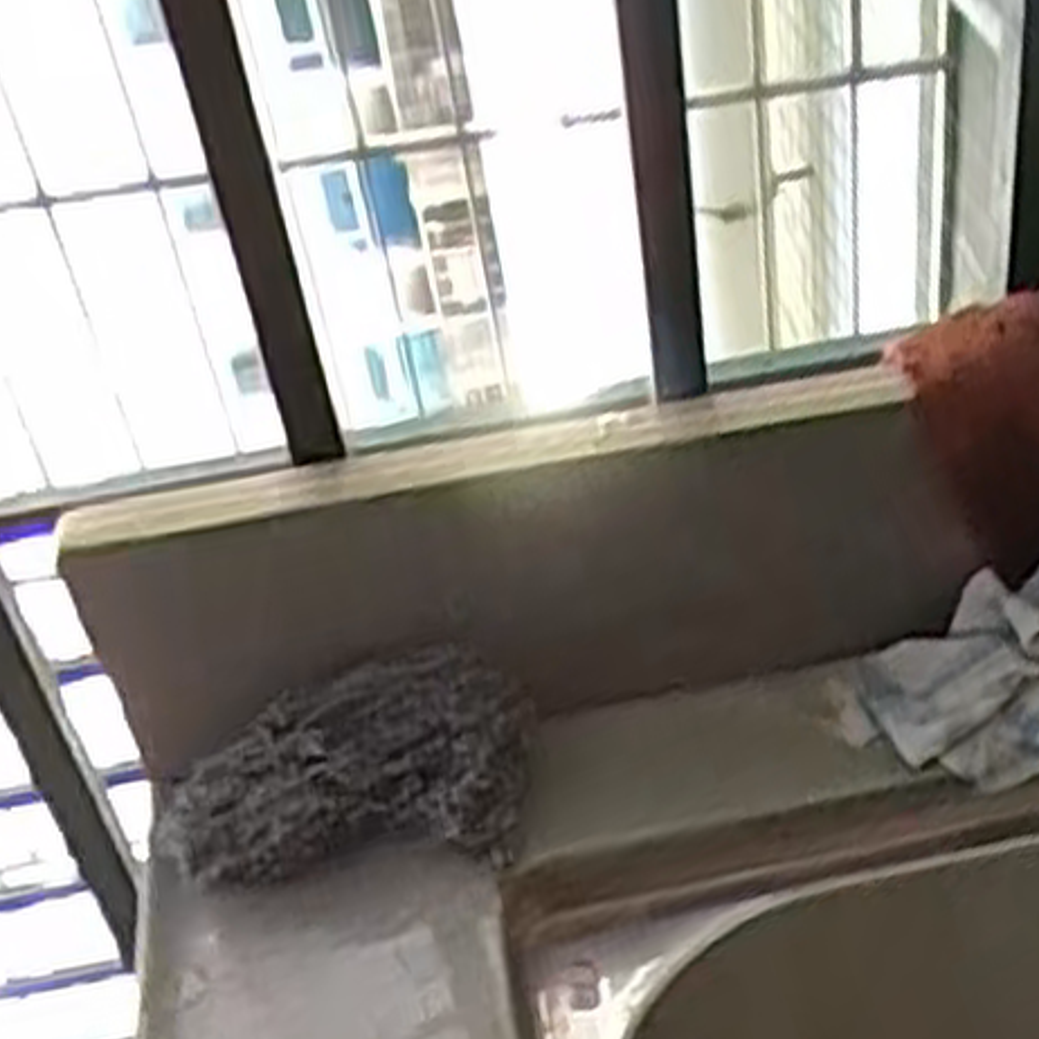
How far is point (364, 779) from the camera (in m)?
0.525
